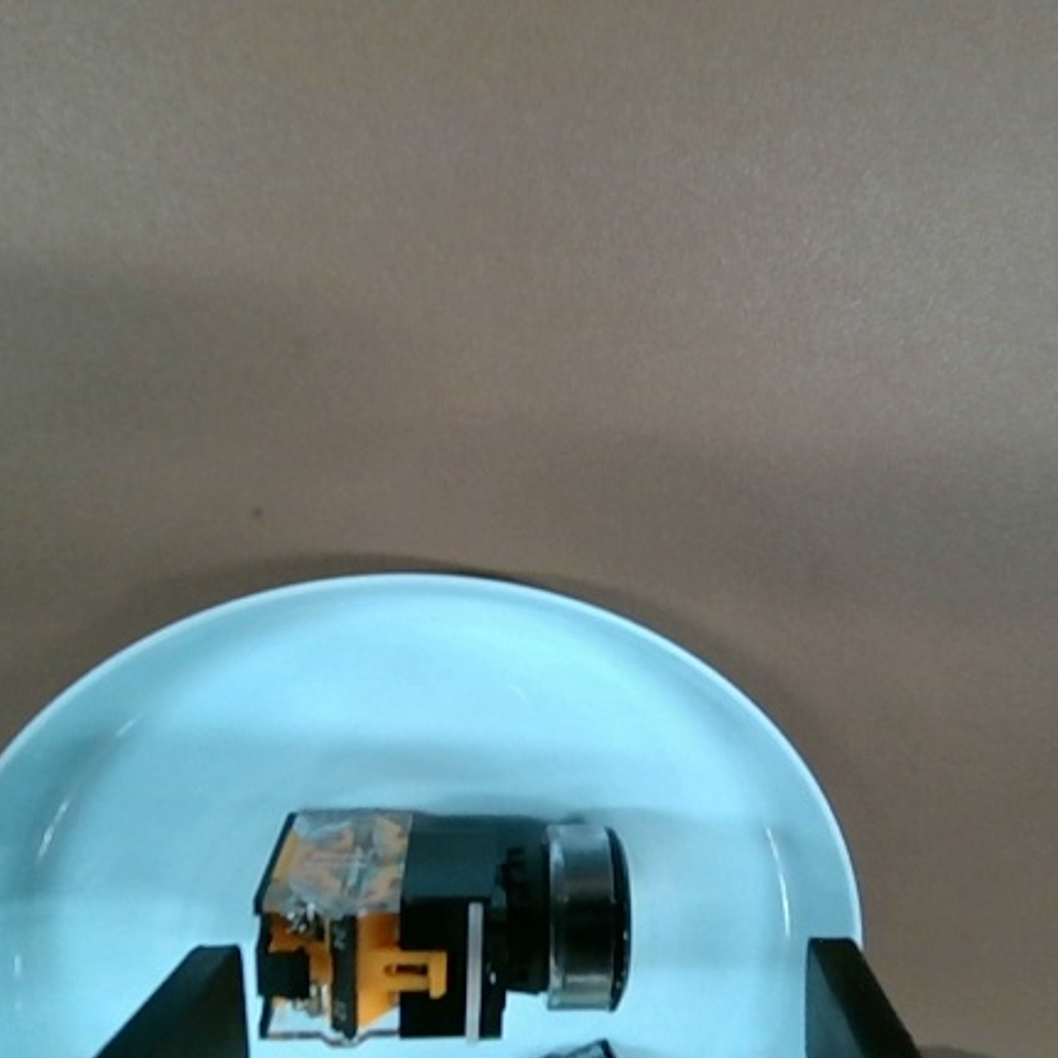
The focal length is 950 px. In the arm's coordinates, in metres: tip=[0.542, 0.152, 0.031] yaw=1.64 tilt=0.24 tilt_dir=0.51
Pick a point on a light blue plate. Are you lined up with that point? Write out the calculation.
Light blue plate: at (106, 853)
Going straight down, the gripper lands at: (530, 933)
Offset right in the picture ≈ -0.084 m
Offset up in the picture ≈ 0.003 m
Picture right, in the arm's axes = (cos(yaw), sin(yaw)) = (cos(1.64), sin(1.64)) = (-0.069, 0.998)
Picture up, in the arm's axes = (-sin(yaw), cos(yaw)) = (-0.998, -0.069)
Move = offset right · picture right + offset up · picture up = -0.084 · (-0.069, 0.998) + 0.003 · (-0.998, -0.069) = (0.003, -0.084) m
New position = tip + move = (0.542, 0.152) + (0.003, -0.084) = (0.545, 0.068) m
Length of the move = √(0.003² + (-0.084)²) = 0.084 m
Lined up (within 0.02 m)? 0.084 ≥ 0.02, so no
